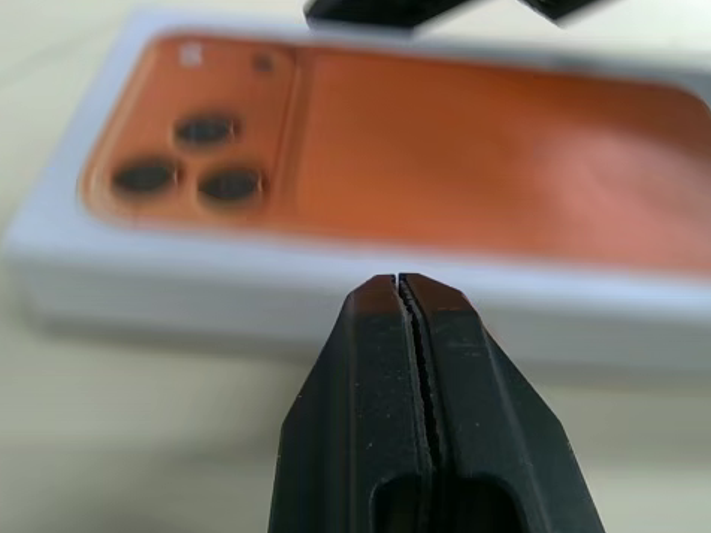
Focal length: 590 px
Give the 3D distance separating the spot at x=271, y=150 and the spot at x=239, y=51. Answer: 4.4 cm
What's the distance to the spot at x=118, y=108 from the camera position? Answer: 14.2 cm
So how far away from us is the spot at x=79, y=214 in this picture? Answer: 11.7 cm
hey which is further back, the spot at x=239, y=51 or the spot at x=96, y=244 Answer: the spot at x=239, y=51
